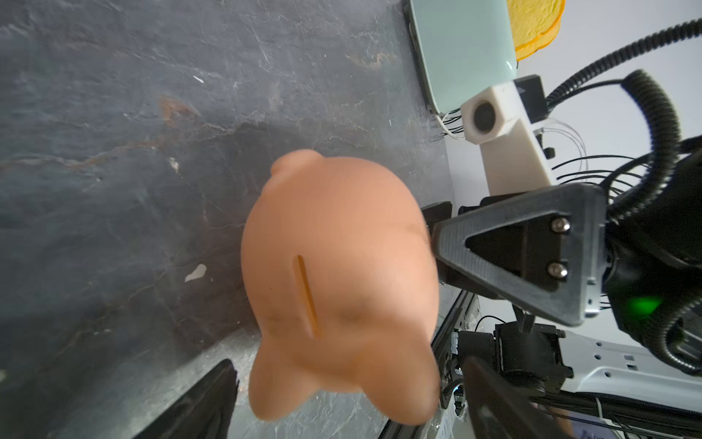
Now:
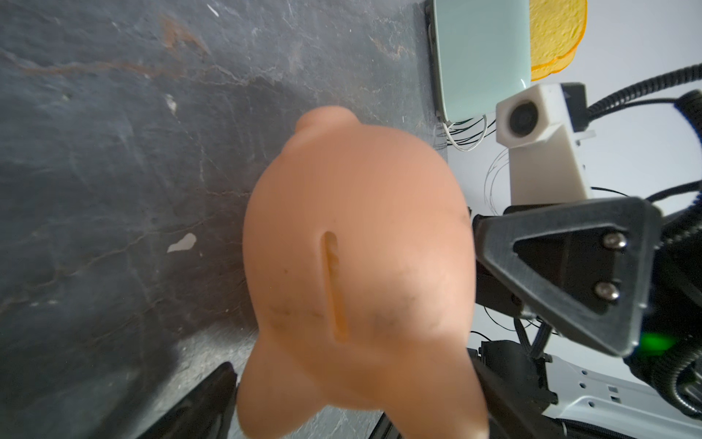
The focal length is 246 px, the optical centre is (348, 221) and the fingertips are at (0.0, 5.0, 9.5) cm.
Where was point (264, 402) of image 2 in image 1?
[267, 391]
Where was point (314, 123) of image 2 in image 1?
[284, 167]
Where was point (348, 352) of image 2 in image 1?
[324, 345]
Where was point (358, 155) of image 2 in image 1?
[316, 188]
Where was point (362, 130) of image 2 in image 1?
[324, 165]
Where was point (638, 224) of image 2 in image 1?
[580, 208]
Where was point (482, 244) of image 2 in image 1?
[437, 245]
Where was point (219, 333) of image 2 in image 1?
[234, 341]
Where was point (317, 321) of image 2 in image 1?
[299, 323]
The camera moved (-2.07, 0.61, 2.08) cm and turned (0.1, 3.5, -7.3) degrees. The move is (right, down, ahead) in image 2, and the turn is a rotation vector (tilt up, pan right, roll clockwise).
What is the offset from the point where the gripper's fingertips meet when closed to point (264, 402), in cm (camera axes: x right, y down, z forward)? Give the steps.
In image 1: (267, 391)
Lens distortion: small
Without the rotation = (267, 391) rotated by (-0.1, -3.5, 7.3) degrees = (228, 383)
Shift in x = 228 - 264 = -36 px
Pixels from centre = 228 - 348 = -120 px
Depth = (focal length · move right - pixels from centre · move ahead) / shift = (246 · (-2.07) - (-120) · 2.08) / (-36) = (-509.22 - (-249.6)) / (-36) = -259.62 / (-36) = 7.2 cm
Right of the camera ≈ -2.5 cm
Down from the camera ≈ 5.0 cm
From the fingertips = (right, down, depth) - fingertips = (-2.5, 5.0, 7.2) - (0.0, 5.0, 9.5) = (-2.5, 0.0, -2.3) cm
Would the fingertips close on that exact spot? maybe
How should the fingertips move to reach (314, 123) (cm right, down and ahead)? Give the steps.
In image 1: (284, 167)
Lens distortion: small
Without the rotation = (284, 167) rotated by (-0.1, -3.5, 7.3) degrees = (275, 158)
Shift in x = 275 - 314 = -39 px
Pixels from centre = 275 - 348 = -73 px
Depth = (focal length · move right - pixels from centre · move ahead) / shift = (246 · (-2.07) - (-73) · 2.08) / (-39) = (-509.22 - (-151.84)) / (-39) = -357.38 / (-39) = 9.2 cm
Right of the camera ≈ -1.3 cm
Down from the camera ≈ -3.4 cm
From the fingertips = (right, down, depth) - fingertips = (-1.3, -3.4, 9.2) - (0.0, 5.0, 9.5) = (-1.3, -8.4, -0.3) cm
Would the fingertips close on that exact spot? no
